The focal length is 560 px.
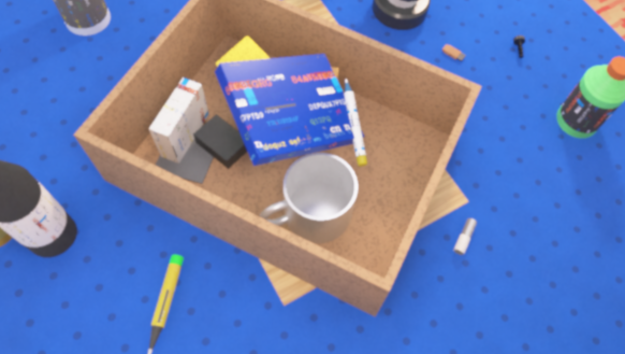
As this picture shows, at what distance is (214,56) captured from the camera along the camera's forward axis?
0.863 metres

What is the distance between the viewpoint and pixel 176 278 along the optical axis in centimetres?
70.2

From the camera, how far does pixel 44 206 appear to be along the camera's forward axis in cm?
64.2

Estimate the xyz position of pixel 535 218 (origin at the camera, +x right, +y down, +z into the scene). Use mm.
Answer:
(309, 58, 759)

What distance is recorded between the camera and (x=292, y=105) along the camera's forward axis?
2.232 ft

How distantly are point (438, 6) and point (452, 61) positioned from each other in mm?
116

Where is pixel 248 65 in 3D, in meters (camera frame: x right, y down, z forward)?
(-0.077, -0.135, 0.677)

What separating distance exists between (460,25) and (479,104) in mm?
158

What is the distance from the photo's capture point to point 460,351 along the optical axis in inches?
26.74

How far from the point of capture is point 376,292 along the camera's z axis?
0.611 meters

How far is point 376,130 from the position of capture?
0.812 metres

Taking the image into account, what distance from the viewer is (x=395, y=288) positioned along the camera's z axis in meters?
0.712

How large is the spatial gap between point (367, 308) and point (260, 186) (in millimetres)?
219

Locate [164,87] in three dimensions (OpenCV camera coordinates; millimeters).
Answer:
(-202, -123, 781)

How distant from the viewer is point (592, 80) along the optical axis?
74.1cm
